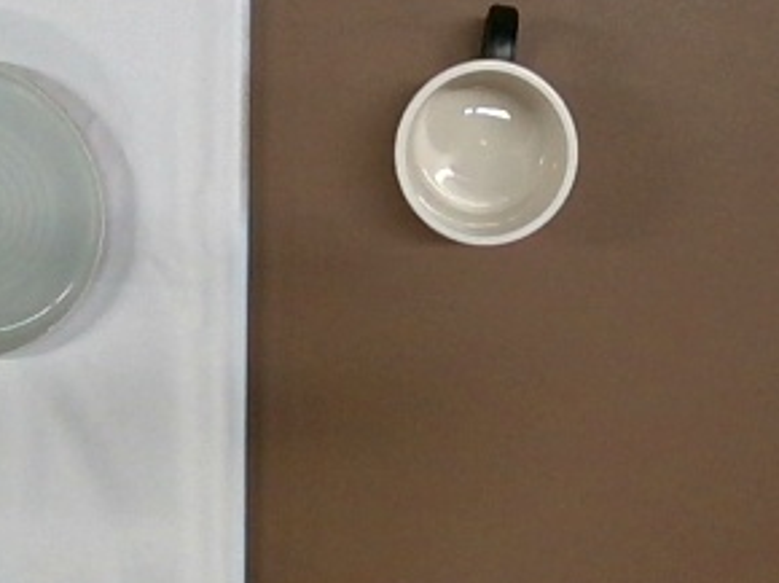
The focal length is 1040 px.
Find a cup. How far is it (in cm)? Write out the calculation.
Position in the image: (487, 149)
Edges: (425, 222), (547, 83)
Size in pixels = √((547 - 425)² + (222 - 83)²) = 185 px
Actual size ≈ 10.4 cm
Depth = focal length × actual size / size in pixels = 1040 × 10.4 / 185 = 58.5 cm
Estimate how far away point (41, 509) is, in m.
0.67
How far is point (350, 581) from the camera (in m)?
0.67
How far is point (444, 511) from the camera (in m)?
0.66
